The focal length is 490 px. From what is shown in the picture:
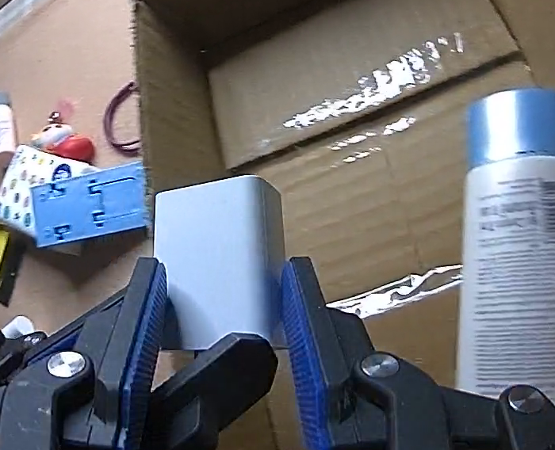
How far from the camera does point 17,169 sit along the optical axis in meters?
0.286

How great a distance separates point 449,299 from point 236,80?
155 mm

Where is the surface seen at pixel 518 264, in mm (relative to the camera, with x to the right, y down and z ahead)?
(80, 15, 149)

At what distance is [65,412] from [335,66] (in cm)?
20.0

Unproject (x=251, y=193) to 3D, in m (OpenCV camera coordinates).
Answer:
(-0.007, -0.008, 0.129)

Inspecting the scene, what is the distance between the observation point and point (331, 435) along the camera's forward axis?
7.6 centimetres

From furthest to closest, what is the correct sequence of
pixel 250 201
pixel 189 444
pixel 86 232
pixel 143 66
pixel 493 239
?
pixel 86 232 > pixel 143 66 > pixel 493 239 > pixel 250 201 > pixel 189 444

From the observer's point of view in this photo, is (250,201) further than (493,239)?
No

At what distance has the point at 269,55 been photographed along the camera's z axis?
247mm

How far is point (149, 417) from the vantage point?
0.094 meters

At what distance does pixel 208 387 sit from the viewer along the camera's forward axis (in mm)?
101

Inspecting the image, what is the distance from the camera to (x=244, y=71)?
0.251 metres

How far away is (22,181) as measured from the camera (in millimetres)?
279

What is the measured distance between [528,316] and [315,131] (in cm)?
12.9

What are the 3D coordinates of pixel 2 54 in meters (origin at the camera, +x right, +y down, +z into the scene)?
(-0.255, -0.153, 0.383)

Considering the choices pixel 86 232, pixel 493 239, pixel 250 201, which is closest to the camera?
pixel 250 201

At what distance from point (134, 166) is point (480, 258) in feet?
0.606

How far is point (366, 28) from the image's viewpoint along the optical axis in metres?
0.226

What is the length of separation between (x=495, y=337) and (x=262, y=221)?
0.289ft

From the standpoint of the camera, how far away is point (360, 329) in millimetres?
99

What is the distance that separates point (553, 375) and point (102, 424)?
132 millimetres

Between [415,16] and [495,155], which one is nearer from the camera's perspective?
[495,155]

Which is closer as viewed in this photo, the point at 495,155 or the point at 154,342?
the point at 154,342
